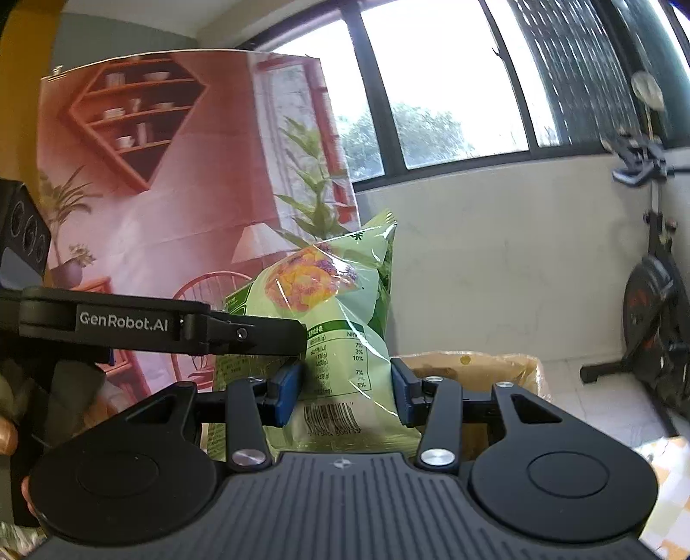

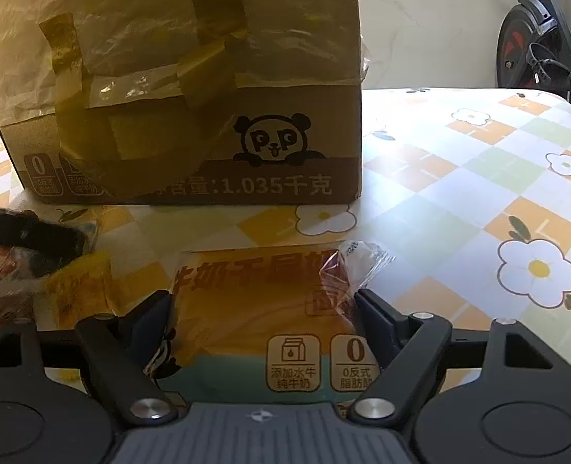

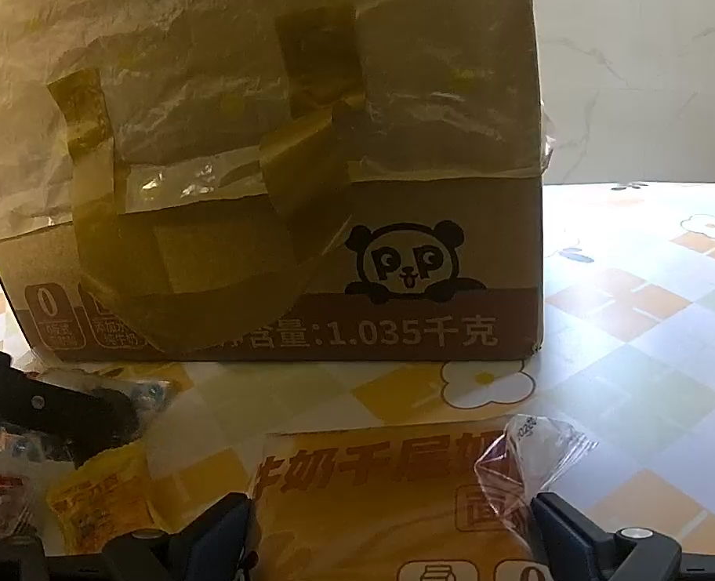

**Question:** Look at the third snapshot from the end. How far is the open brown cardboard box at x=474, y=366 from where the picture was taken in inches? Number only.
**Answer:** 11.2

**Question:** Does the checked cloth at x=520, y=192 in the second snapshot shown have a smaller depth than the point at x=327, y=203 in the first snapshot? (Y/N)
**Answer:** Y.

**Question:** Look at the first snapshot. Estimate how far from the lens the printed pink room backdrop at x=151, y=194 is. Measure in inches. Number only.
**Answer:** 34.8

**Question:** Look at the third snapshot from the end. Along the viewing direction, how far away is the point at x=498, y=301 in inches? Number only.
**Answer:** 55.4

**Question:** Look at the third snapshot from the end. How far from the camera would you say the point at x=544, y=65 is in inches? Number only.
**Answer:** 43.6

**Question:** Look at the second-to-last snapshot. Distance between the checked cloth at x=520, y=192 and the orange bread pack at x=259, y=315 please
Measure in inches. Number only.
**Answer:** 8.7

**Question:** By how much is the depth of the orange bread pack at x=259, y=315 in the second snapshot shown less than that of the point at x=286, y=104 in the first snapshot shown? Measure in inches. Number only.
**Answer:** 41.3

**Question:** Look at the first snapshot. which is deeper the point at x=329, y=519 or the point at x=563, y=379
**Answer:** point at x=563, y=379

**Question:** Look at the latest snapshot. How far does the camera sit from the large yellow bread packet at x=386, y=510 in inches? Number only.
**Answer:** 4.5

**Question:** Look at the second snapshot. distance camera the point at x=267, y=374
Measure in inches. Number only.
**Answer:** 4.1

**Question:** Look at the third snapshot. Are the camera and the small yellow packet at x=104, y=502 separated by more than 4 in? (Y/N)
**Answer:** Y.

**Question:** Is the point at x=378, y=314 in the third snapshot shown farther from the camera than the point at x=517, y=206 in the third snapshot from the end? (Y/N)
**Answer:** N.

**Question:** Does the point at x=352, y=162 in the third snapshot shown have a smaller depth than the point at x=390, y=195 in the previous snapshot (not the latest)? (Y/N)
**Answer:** Y.

